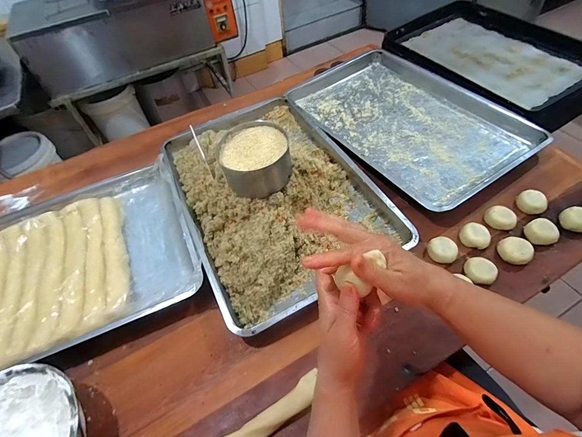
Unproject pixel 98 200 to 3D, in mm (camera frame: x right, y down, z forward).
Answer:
(-469, -44, 739)

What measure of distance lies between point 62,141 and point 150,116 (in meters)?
0.504

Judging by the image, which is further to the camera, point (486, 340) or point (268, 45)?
point (268, 45)

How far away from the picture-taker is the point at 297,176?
632 millimetres

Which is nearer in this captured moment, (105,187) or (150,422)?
(150,422)

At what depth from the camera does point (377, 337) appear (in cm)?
51.4

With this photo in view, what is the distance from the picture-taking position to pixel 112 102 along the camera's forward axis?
1.692 meters

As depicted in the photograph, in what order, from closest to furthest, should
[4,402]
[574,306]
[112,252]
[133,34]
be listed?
1. [4,402]
2. [112,252]
3. [574,306]
4. [133,34]

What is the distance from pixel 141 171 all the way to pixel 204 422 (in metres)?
0.573

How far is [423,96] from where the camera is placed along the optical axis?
0.914 metres

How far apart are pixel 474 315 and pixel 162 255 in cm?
56.5

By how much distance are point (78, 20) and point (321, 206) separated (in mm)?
1432

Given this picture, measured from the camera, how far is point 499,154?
0.743m

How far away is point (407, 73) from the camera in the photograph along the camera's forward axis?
3.187ft

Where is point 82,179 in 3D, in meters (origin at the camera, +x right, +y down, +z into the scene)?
(-0.564, -0.106, 0.823)

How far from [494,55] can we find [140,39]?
151.5cm

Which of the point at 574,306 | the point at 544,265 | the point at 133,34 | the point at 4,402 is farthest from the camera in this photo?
the point at 133,34

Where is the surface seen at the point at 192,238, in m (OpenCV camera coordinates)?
(-0.202, 0.041, 0.625)

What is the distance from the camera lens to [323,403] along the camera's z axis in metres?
0.336

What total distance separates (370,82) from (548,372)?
35.33 inches

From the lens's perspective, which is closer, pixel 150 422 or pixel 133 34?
pixel 150 422

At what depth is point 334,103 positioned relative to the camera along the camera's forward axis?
0.937 metres

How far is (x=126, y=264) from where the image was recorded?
63.8 cm
